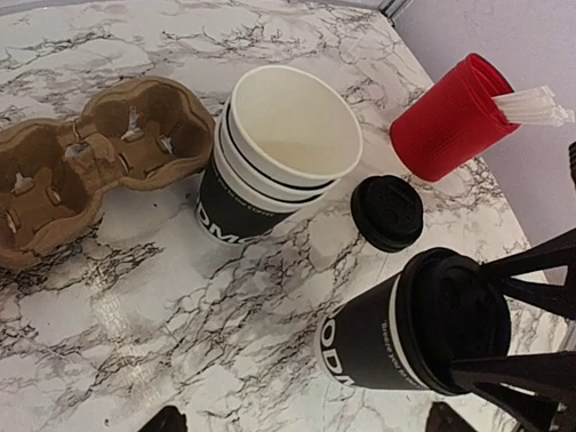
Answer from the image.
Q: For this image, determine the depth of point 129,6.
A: It's about 39.7 centimetres away.
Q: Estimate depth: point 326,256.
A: Maybe 37.4 centimetres.
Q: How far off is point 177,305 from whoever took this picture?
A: The camera is 29.1 centimetres from point 177,305.
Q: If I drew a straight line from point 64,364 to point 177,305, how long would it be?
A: The distance is about 10.1 centimetres.
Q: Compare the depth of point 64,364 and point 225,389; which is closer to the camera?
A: Point 64,364 is nearer the lens.
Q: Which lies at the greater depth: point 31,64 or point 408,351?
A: I think point 31,64.
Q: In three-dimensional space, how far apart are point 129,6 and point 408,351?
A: I get 46.5 centimetres.
